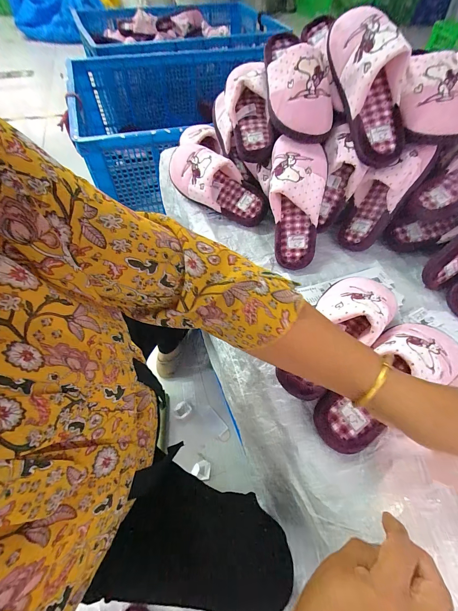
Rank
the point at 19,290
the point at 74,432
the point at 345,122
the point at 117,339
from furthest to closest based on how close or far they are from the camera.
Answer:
the point at 345,122 > the point at 117,339 > the point at 74,432 > the point at 19,290

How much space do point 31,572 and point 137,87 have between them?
1393 mm

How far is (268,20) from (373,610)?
6.302ft

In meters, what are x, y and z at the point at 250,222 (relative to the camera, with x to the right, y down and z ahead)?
(0.045, -0.172, 0.555)

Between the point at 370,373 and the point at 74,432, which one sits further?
the point at 370,373

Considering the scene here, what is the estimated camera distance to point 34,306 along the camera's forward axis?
178 mm

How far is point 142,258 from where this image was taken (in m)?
0.22

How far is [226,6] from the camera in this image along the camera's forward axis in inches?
54.44

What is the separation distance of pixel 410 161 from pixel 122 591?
0.77 m

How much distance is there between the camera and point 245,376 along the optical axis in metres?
0.46

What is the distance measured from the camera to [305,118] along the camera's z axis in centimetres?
48.3

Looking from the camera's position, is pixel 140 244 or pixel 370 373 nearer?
pixel 140 244

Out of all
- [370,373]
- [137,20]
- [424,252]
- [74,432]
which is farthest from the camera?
[137,20]

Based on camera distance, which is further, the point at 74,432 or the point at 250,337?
the point at 250,337

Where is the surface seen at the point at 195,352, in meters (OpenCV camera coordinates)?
(-0.118, 0.164, 0.944)

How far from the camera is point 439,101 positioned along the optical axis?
0.41 meters

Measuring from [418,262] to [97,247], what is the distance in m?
0.57

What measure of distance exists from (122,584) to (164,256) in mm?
444

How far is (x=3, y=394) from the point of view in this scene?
0.518 feet

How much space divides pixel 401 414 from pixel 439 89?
1.616 ft

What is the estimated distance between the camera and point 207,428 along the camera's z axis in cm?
82.9

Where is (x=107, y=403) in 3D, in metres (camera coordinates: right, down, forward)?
(-0.114, 0.092, 0.251)

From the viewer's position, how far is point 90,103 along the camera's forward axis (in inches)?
43.39
